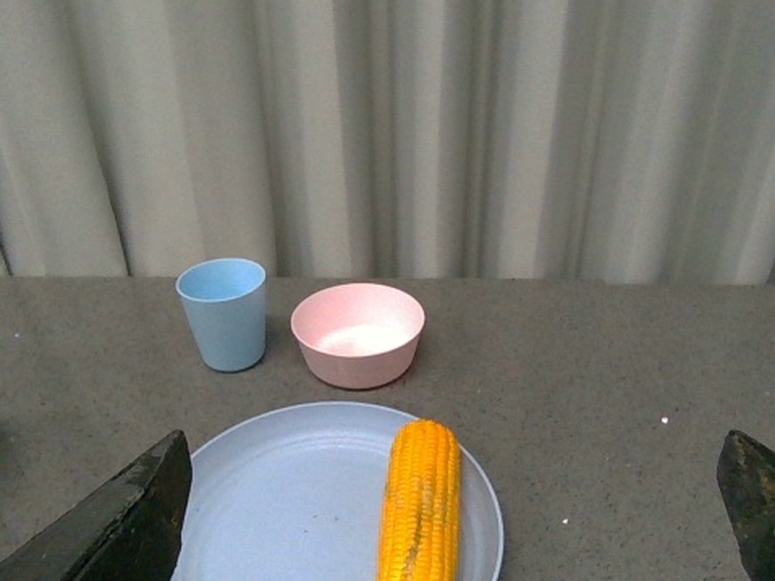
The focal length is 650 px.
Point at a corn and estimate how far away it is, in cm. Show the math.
Position in the image: (418, 549)
Edge pixels: (381, 539), (459, 545)
Apparent size = √((459 - 381)² + (545 - 539)²) = 78 px
True size ≈ 4.5 cm
Depth = focal length · true size / apparent size = 650 · 4.5 / 78 = 37.5 cm
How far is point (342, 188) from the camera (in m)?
0.697
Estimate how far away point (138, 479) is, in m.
0.084
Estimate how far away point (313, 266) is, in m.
0.759
